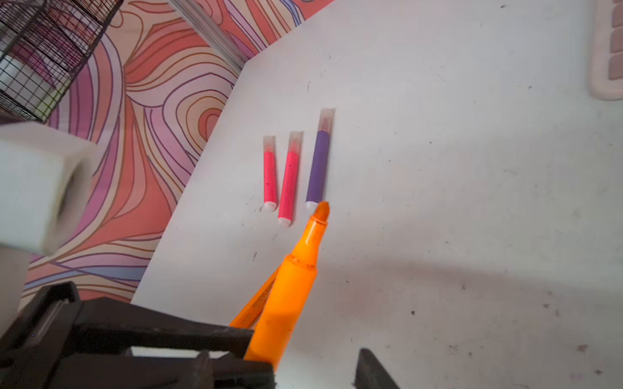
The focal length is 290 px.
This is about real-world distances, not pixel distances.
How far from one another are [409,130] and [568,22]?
122 mm

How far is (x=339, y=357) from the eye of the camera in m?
0.213

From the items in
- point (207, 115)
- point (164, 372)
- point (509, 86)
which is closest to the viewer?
point (164, 372)

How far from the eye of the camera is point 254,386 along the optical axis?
11.9 cm

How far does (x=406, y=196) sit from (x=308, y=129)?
0.185 m

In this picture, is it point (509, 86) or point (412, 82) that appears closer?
point (509, 86)

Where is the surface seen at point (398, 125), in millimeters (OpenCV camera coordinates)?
(82, -62, 290)

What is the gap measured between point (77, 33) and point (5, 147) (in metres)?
0.629

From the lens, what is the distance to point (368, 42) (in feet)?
1.309

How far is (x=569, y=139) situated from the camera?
196mm

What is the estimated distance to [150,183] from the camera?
60.4 centimetres

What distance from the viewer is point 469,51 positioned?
279mm

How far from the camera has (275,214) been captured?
34.6cm

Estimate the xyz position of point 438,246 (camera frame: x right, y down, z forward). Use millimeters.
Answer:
(87, 35, 211)

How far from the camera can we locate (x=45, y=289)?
0.405 ft

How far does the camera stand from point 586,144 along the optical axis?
18.9 cm

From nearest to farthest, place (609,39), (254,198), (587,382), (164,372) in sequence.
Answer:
1. (164,372)
2. (587,382)
3. (609,39)
4. (254,198)

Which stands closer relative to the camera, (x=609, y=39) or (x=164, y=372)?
(x=164, y=372)

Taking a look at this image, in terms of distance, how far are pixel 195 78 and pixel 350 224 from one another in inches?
24.07

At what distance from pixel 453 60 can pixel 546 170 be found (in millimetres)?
139

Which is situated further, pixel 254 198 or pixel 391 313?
pixel 254 198

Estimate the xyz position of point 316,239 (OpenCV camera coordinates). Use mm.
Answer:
(1, 17, 117)

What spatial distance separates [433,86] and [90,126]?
60.4 centimetres
